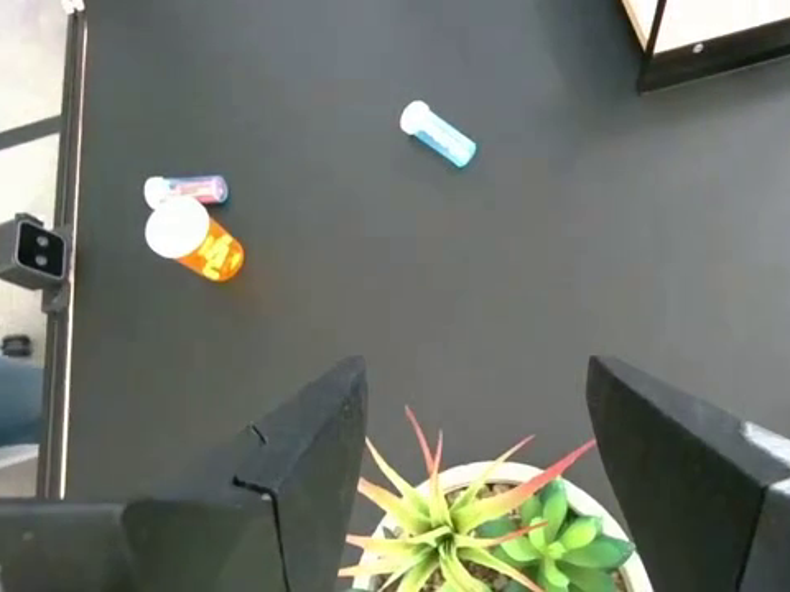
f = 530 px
Width of the white cap @ (176, 224) please. Measure in centimetres. 4.7 centimetres
